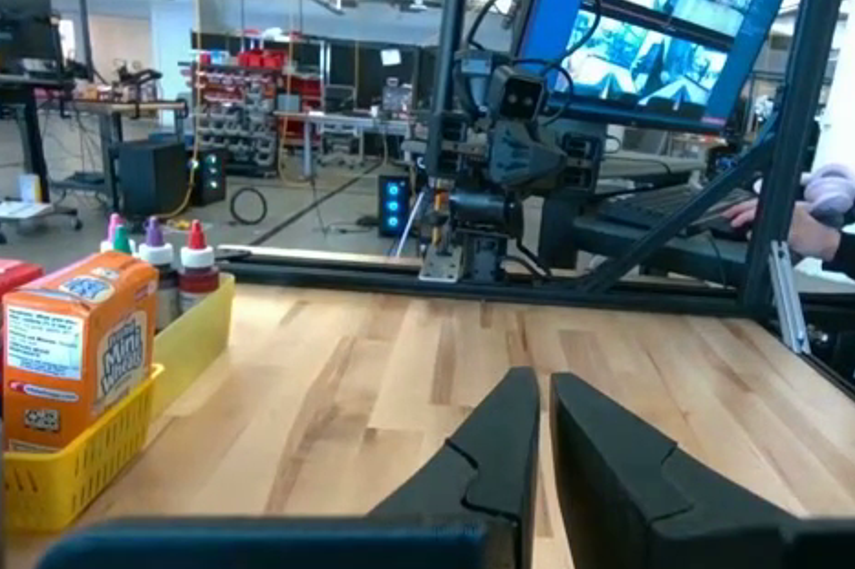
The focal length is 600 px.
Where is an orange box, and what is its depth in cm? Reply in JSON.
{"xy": [79, 315], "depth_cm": 27.0}
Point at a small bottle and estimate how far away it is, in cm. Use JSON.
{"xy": [194, 258], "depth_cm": 44.4}
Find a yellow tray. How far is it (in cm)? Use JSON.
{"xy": [55, 480], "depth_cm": 27.1}
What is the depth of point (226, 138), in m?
3.708
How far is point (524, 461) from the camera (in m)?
0.070
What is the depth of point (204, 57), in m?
3.601
